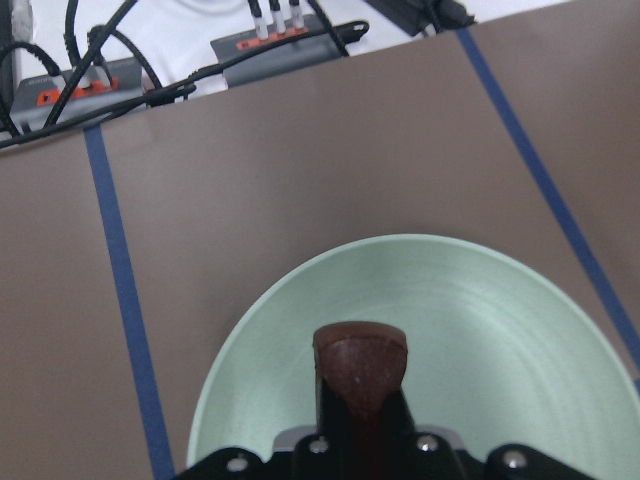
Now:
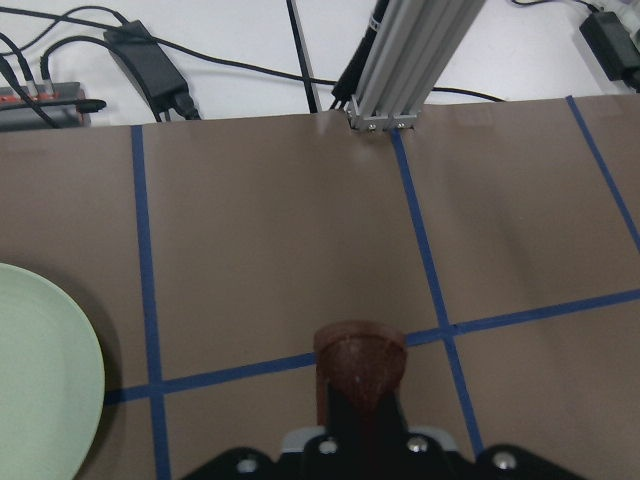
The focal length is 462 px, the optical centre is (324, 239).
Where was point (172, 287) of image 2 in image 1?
[607, 236]
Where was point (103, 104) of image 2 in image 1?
[365, 27]
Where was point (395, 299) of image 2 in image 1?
out of view
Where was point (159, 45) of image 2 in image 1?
out of view
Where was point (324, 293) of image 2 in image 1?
out of view
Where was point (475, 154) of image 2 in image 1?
out of view
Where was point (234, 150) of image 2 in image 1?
[595, 43]
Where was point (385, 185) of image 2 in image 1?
out of view
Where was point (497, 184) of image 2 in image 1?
out of view
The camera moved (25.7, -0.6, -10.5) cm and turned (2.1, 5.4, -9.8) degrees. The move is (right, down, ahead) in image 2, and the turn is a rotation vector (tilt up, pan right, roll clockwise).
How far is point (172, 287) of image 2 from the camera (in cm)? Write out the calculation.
Match in image 1: (607, 236)
Lens distortion: small
Without the rotation = (607, 236) rotated by (-2.1, -5.4, 9.8) degrees = (546, 295)
Disparity in x = 546 - 172 = 374 px
Pixels from centre = 546 - 324 = 222 px
Depth = (focal length * move right - pixels from centre * move ahead) / disparity = (462 * 25.7 - 222 * (-10.5)) / 374 = (11873.4 - (-2331)) / 374 = 14204.4 / 374 = 38.0 cm
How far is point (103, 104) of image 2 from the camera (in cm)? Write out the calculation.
Match in image 1: (365, 27)
Lens distortion: small
Without the rotation = (365, 27) rotated by (-2.1, -5.4, 9.8) degrees = (354, 55)
Disparity in x = 354 - 103 = 251 px
Pixels from centre = 354 - 324 = 30 px
Depth = (focal length * move right - pixels from centre * move ahead) / disparity = (462 * 25.7 - 30 * (-10.5)) / 251 = (11873.4 - (-315)) / 251 = 12188.4 / 251 = 48.6 cm
